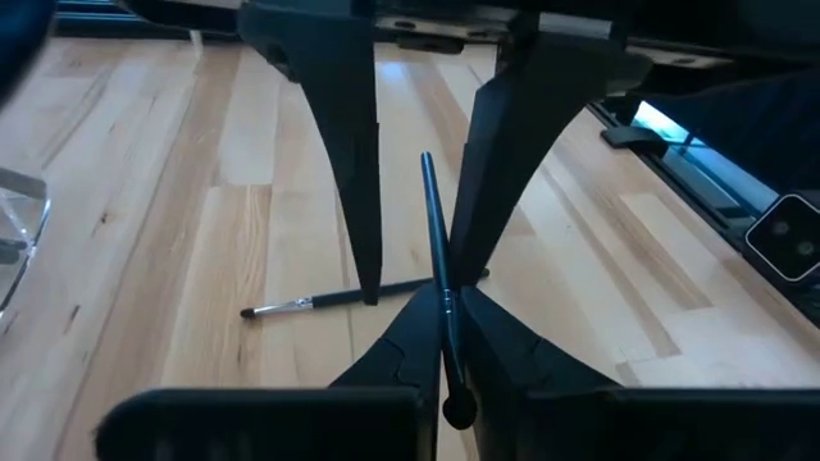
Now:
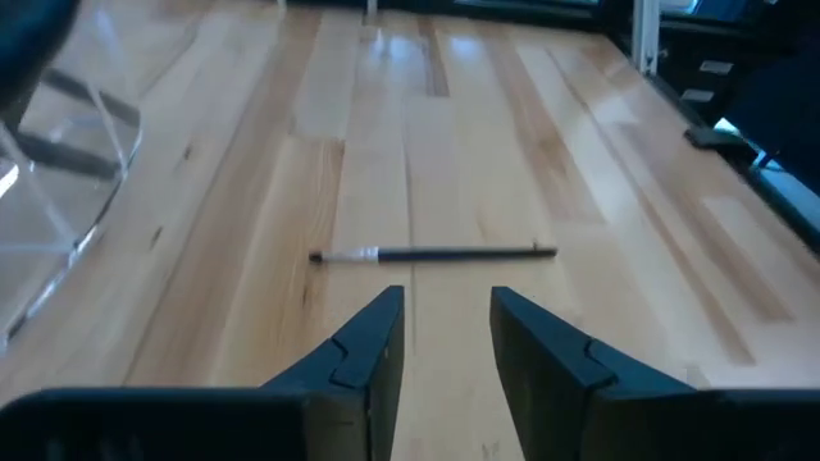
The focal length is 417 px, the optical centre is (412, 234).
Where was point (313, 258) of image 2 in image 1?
[245, 314]
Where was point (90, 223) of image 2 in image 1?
out of view
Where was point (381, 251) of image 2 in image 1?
[315, 297]
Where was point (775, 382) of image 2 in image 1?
[697, 368]
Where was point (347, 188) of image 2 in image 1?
[277, 234]
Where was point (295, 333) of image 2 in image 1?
hidden
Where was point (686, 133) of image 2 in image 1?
[601, 135]
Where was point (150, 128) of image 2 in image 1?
[60, 195]
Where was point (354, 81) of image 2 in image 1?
[278, 118]
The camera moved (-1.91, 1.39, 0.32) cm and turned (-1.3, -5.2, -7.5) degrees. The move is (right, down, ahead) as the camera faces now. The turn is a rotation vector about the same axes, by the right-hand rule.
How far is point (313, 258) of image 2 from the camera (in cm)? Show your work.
Match in image 1: (245, 314)
Lens distortion: small
Without the rotation = (245, 314) rotated by (1.3, 5.2, 7.5) degrees = (280, 283)
Disparity in x = 280 - 313 = -33 px
Pixels from centre = 280 - 412 = -132 px
Depth = (focal length · move right - pixels from centre · move ahead) / disparity = (417 · (-1.91) - (-132) · 0.32) / (-33) = (-796.47 - (-42.24)) / (-33) = -754.23 / (-33) = 22.9 cm
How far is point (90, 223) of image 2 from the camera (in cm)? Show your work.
Match in image 1: out of view, so can't triangulate
Depth ≈ 22.5 cm
